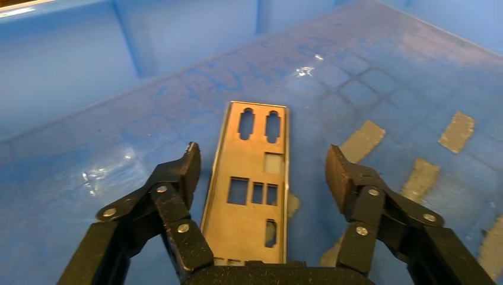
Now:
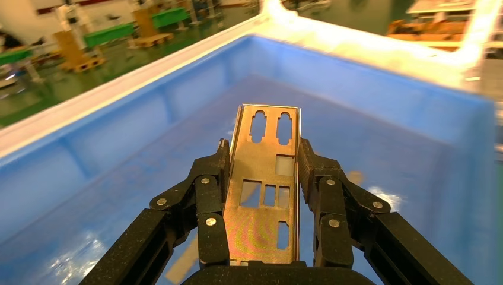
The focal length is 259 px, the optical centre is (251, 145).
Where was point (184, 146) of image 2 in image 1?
[270, 66]
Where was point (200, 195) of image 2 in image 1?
on the gripper
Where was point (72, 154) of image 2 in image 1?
[124, 38]
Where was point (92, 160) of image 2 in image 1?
[148, 55]
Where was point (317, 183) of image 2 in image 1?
on the gripper
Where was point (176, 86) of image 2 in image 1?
out of view
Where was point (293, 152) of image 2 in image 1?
moved
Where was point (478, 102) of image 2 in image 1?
out of view
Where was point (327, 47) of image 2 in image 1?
out of view
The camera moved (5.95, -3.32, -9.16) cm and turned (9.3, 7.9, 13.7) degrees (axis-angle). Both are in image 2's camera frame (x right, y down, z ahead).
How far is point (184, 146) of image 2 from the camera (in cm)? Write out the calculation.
Same point in image 1: (270, 66)
Lens distortion: small
With the camera's turn undone = (270, 66) rotated by (-9.3, -7.9, -13.7) degrees = (221, 112)
Disparity in x = 221 − 184 = 37 px
Pixels from centre = 221 − 251 = -30 px
Depth = (focal length × move right − pixels from centre × move ahead) / disparity = (259 × 5.95 − (-30) × (-9.16)) / 37 = (1541.05 − 274.8) / 37 = 1266.25 / 37 = 34.2 cm
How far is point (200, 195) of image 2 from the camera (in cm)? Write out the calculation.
Same point in image 1: it moves with the camera, so can't triangulate
Estimated depth ≈ 10.9 cm
